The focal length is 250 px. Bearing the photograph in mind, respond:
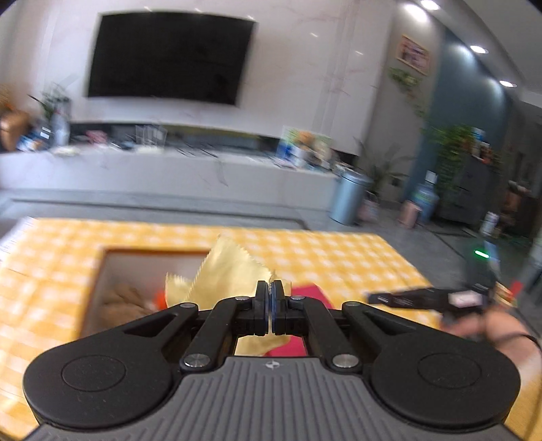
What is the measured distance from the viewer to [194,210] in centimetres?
160.6

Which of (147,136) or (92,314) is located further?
(147,136)

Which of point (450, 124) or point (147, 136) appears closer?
point (147, 136)

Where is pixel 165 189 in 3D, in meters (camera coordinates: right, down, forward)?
(-0.743, -0.274, 1.644)

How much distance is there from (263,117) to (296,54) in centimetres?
58.3

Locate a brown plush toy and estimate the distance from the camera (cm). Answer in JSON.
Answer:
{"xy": [121, 299], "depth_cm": 31.7}

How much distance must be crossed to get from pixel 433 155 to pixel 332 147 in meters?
1.353

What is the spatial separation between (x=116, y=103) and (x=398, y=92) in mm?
2436

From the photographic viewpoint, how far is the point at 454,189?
2.322 m

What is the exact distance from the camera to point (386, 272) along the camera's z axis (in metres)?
0.653

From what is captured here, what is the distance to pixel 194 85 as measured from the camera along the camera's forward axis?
4.851 ft

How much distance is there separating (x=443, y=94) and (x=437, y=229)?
1531 millimetres

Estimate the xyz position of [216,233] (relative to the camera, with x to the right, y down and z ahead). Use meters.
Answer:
(-0.143, 0.013, 0.642)

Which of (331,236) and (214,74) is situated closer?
(331,236)

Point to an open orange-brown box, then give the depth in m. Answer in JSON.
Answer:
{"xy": [101, 271], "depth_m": 0.315}

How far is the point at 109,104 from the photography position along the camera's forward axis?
1.439 metres

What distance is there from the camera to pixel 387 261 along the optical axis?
0.707 metres

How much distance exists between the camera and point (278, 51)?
1559mm

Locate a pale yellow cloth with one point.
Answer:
[230,271]

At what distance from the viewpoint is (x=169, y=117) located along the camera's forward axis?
1.631 metres
